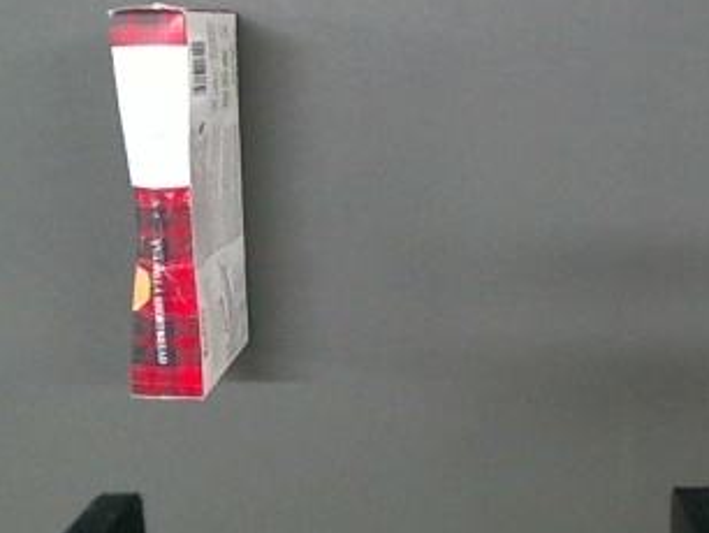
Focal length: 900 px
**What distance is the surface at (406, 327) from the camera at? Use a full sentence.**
The z-distance from the camera to the surface at (406, 327) is 57.7 centimetres.

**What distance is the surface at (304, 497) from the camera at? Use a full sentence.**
The z-distance from the camera to the surface at (304, 497) is 61.4 centimetres.

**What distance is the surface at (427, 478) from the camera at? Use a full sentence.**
The z-distance from the camera to the surface at (427, 478) is 60.0 centimetres.

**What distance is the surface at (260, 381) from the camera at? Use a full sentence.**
The z-distance from the camera to the surface at (260, 381) is 59.8 centimetres.

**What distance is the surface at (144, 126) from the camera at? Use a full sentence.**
The z-distance from the camera to the surface at (144, 126) is 46.9 centimetres.

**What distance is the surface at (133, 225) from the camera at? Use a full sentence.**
The z-distance from the camera to the surface at (133, 225) is 58.4 centimetres.

